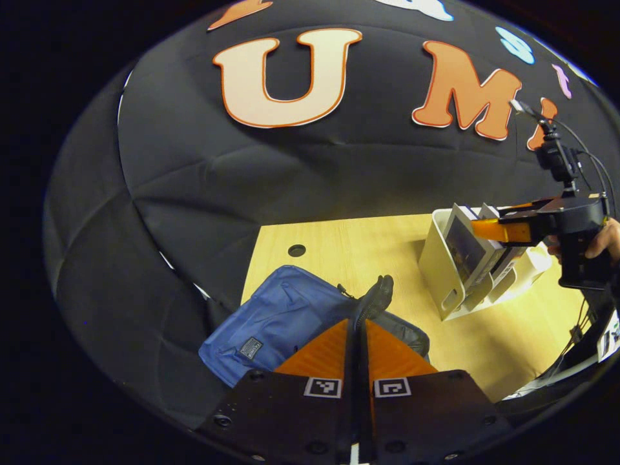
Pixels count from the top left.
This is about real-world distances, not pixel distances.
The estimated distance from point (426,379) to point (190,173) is 0.64m.
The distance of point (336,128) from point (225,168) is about 0.32m.
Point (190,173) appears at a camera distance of 0.50m.
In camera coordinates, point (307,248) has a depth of 0.65m.
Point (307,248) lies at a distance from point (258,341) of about 0.38m.
